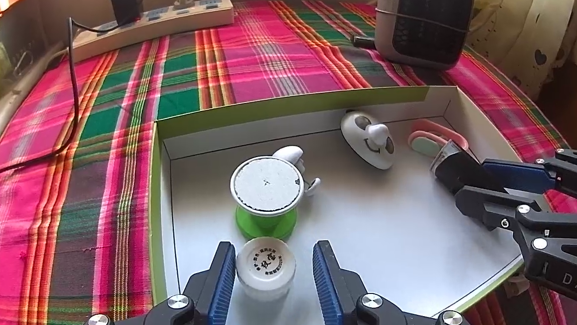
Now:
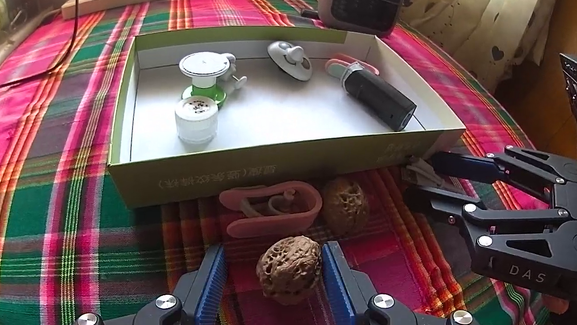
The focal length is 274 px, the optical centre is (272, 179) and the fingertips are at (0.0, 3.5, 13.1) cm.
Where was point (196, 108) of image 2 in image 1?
[266, 264]
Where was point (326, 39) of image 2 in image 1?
[404, 98]
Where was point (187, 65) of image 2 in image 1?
[243, 188]
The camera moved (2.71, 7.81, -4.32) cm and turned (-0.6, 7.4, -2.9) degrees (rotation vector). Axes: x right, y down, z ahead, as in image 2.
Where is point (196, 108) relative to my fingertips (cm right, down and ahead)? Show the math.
Same point in image 1: (266, 264)
Lens distortion: small
Without the rotation = (266, 264) rotated by (0.6, -7.4, 2.9) degrees = (226, 261)
Shift in y = 261 − 108 = 153 px
Pixels from centre = 261 − 179 = 82 px
Depth = (focal length × move down − pixels from centre × move ahead) ÷ shift = (274 × 7.81 − 82 × (-4.32)) ÷ 153 = (2139.94 − (-354.24)) ÷ 153 = 2494.18 ÷ 153 = 16.3 cm
Right of the camera ≈ -4.8 cm
Down from the camera ≈ -4.5 cm
Offset = (right, down, depth) − fingertips = (-4.8, -4.5, 16.3) − (0.0, 3.5, 13.1) = (-4.8, -8.0, 3.2) cm
Between the fingers? no
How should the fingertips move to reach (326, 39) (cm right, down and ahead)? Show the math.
Same point in image 1: (404, 98)
Lens distortion: too large to triangulate
Depth ≈ 24.0 cm
Right of the camera ≈ 5.3 cm
Down from the camera ≈ -13.7 cm
Offset = (right, down, depth) − fingertips = (5.3, -13.7, 24.0) − (0.0, 3.5, 13.1) = (5.3, -17.2, 10.9) cm
Between the fingers? no
